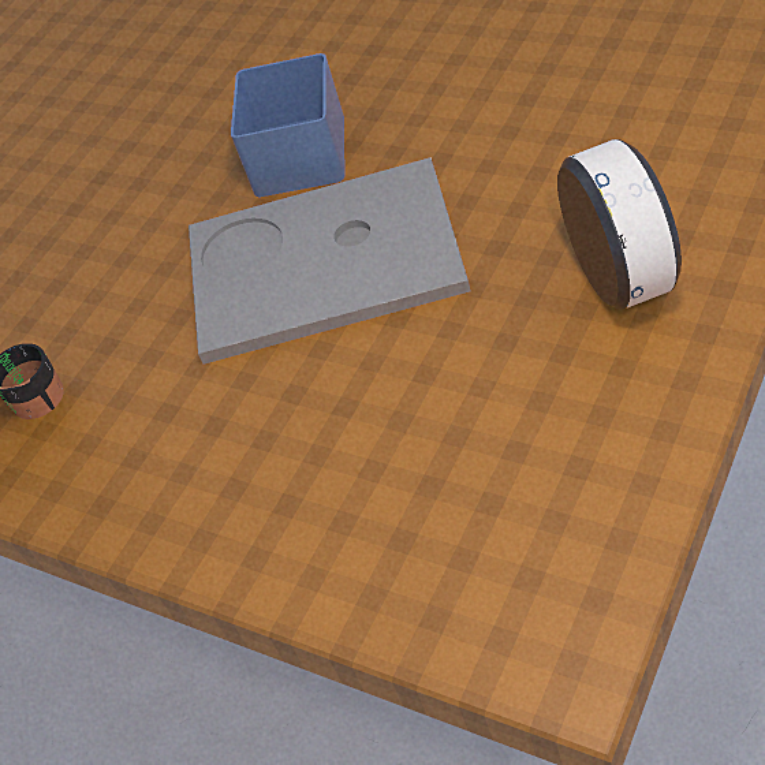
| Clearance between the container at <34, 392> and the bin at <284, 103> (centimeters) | 17.6 |
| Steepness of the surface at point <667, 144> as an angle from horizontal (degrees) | 0 |
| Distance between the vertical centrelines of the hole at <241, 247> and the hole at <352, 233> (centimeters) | 7.0 |
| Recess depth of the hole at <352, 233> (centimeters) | 0.6 |
